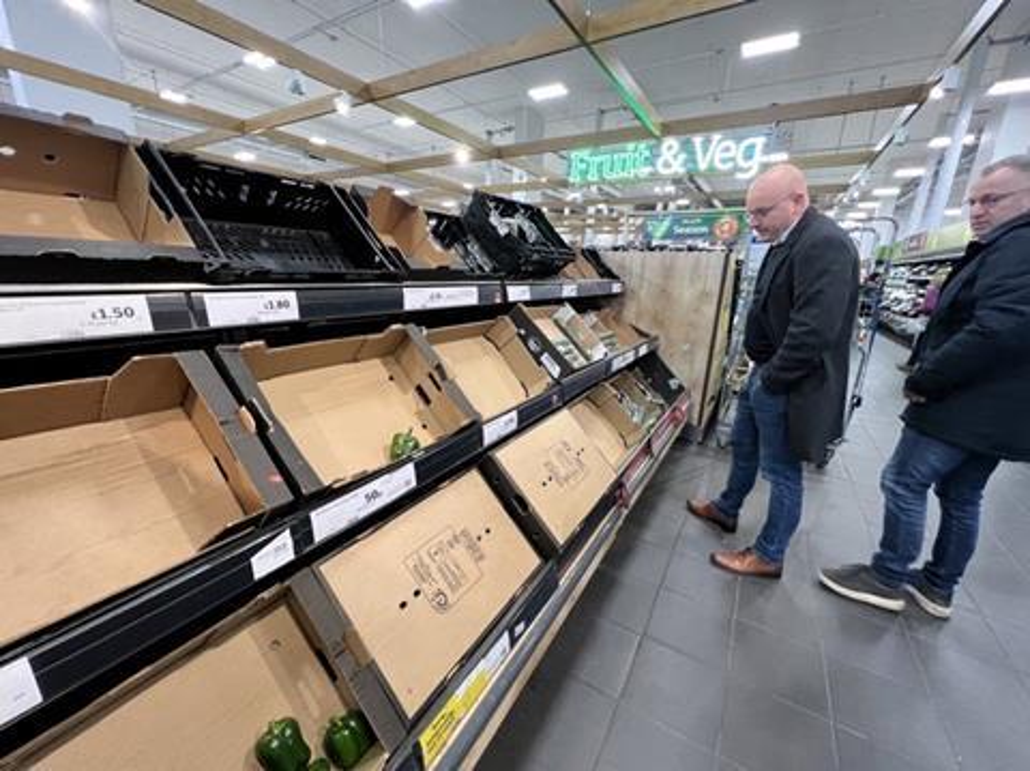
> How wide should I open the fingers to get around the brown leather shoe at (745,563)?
It measures about 9.4 cm.
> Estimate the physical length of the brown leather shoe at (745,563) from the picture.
Estimated 25.6 cm.
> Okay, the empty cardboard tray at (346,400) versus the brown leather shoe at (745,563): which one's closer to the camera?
That would be the empty cardboard tray.
